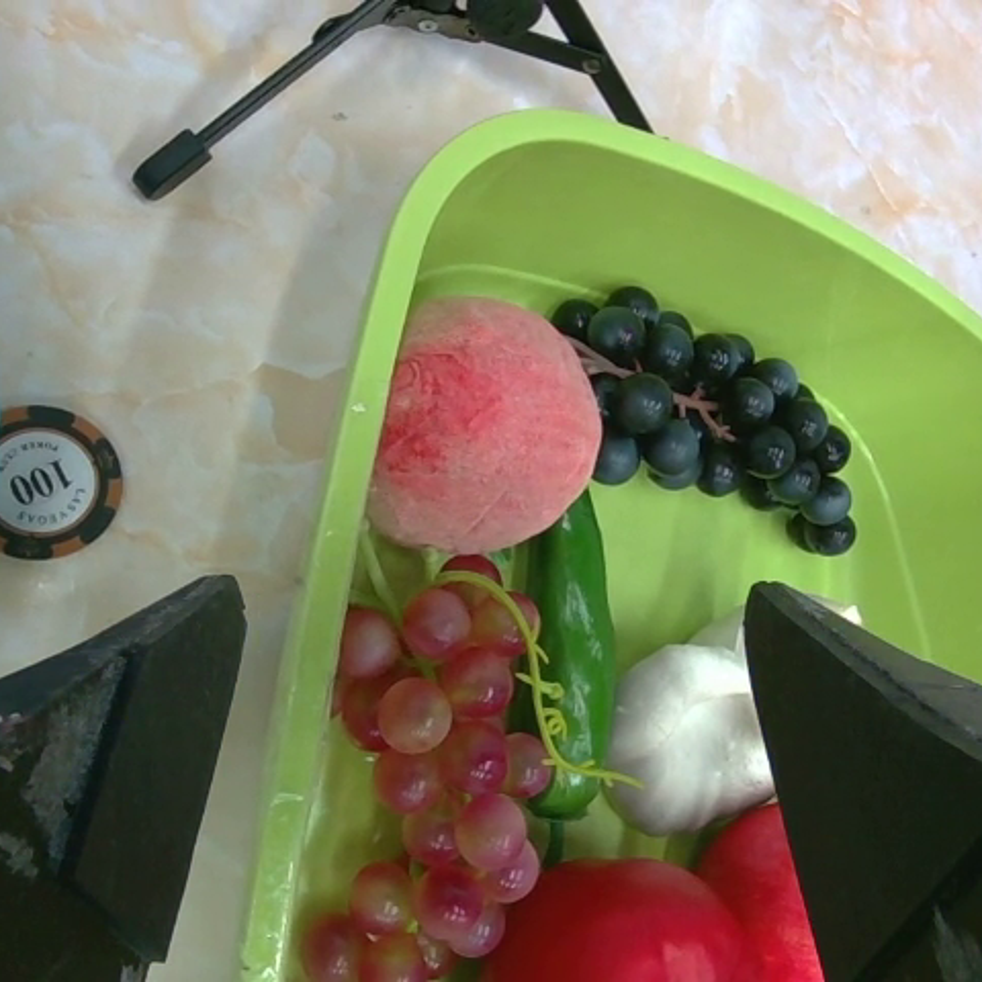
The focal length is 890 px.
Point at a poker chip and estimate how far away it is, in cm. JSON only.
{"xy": [60, 469], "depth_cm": 22.7}
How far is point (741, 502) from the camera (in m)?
0.346
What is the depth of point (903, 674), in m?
0.100
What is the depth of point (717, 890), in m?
0.281
